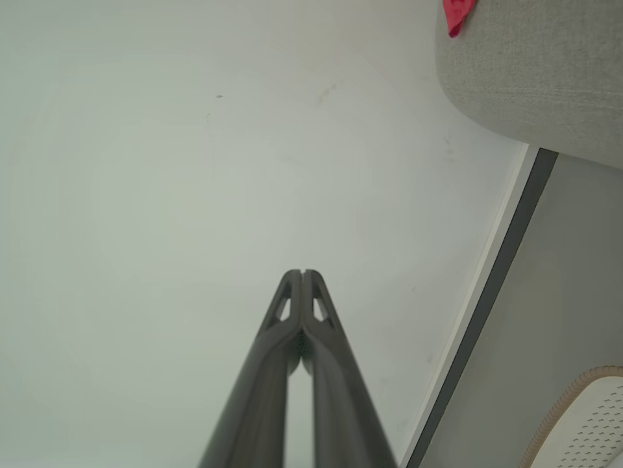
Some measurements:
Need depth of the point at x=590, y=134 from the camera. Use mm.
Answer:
208 millimeters.
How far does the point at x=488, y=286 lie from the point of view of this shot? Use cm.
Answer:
65.8 centimeters.
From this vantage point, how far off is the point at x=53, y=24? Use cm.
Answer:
44.8 centimeters.
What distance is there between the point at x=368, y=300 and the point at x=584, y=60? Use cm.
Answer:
54.1 centimeters.
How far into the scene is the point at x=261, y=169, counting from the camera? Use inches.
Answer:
21.5 inches.
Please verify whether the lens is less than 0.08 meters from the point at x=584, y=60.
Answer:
No.
